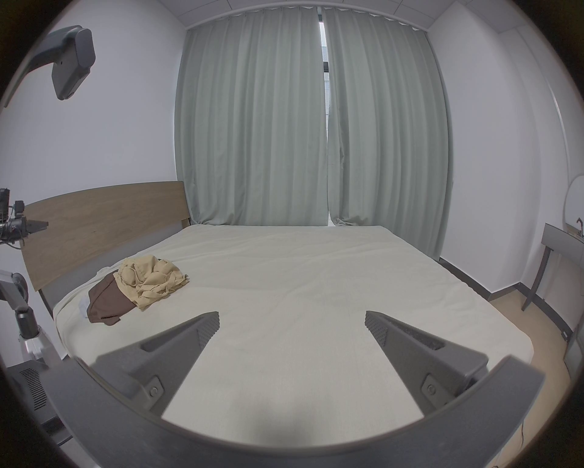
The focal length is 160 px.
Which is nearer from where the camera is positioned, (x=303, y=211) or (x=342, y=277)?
(x=342, y=277)

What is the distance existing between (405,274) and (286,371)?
0.63 m

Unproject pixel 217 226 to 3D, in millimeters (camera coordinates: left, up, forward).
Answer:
(709, 72, 1427)

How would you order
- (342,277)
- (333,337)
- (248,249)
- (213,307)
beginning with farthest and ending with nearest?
1. (248,249)
2. (342,277)
3. (213,307)
4. (333,337)

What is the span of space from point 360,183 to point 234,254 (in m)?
1.16

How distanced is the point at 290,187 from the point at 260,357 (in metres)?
1.29

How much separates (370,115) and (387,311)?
1.48 metres

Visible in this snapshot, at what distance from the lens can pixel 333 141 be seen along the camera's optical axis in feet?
3.94

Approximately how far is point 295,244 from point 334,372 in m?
0.78

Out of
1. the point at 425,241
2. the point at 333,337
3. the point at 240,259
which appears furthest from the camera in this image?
the point at 425,241

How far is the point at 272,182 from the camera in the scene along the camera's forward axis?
4.468ft

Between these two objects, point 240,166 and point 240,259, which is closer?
point 240,259

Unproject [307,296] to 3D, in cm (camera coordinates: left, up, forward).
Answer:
(-5.6, -21.2, 52.0)

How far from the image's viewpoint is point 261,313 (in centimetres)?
44.4

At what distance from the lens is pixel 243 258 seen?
0.81 m

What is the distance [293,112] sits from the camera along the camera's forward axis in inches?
45.35

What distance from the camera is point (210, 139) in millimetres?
1266

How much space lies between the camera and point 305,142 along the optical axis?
1.24 metres

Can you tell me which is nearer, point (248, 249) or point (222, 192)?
point (248, 249)

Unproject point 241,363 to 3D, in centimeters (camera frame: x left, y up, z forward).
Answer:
(11.6, -29.5, 28.8)

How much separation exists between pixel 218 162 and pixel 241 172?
0.25 m

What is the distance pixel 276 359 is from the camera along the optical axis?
0.30 m

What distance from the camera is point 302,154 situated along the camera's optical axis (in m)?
1.27
